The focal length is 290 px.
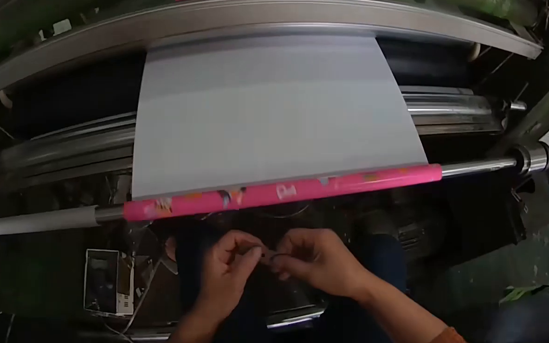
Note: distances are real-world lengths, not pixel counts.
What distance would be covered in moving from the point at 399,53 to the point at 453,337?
1.746 ft

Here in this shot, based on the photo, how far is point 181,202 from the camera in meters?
0.350

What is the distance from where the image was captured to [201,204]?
35.1cm

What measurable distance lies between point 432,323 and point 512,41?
21.67 inches

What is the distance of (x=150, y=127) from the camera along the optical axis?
41.3 centimetres

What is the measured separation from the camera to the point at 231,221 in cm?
101.6

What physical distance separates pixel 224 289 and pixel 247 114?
0.254 metres

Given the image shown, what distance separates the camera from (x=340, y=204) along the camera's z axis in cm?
101.1

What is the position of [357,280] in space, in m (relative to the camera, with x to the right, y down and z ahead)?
(0.095, 0.124, 0.300)

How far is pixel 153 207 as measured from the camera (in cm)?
34.6

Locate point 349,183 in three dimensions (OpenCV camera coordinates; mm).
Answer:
(99, 16, 370)

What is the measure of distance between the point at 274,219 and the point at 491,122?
784mm

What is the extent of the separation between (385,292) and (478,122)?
446 millimetres

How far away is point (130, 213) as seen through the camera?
343mm

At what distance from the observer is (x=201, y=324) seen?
297 millimetres

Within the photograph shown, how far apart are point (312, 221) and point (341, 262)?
72.3 centimetres

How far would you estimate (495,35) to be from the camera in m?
0.396

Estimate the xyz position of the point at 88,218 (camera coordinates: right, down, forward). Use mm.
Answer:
(-263, 62, 335)
